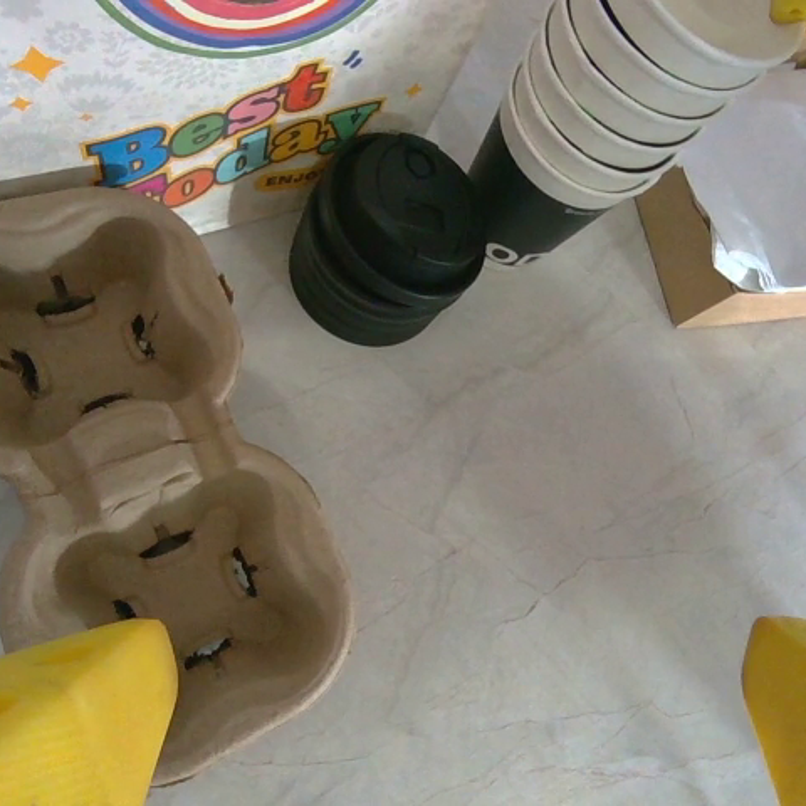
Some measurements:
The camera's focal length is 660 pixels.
**Question:** Holding the camera still, in which sideways direction must the brown moulded-pulp two-cup carrier be moved to be centred in the image? Return JSON.
**Answer:** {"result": "right"}

**Question:** What is the depth of the brown moulded-pulp two-cup carrier relative to the napkin box at (702, 298), as seen from the camera: closer or farther? Return JSON.
**Answer:** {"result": "closer"}

**Question:** Compared with the napkin box at (702, 298), is the gripper farther left? Return JSON.
**Answer:** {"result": true}

